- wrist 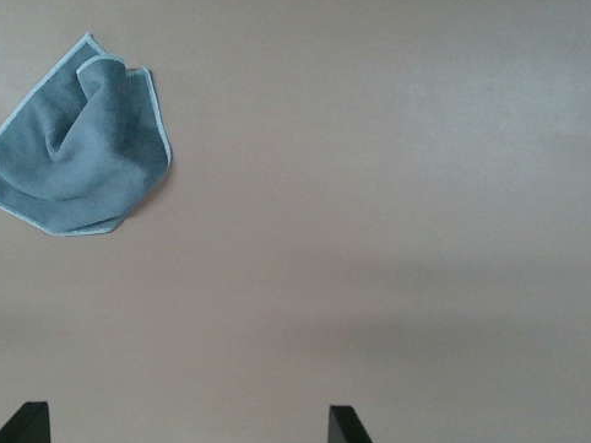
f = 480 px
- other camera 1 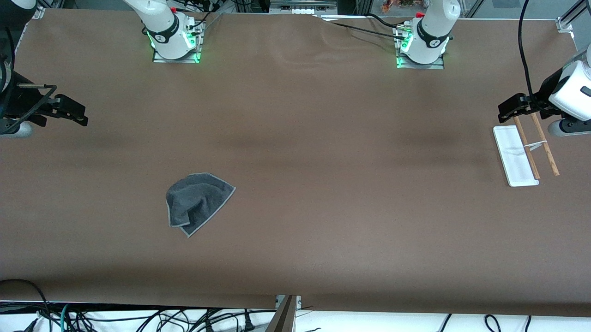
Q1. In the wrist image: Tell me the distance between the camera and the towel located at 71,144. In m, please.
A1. 0.532 m

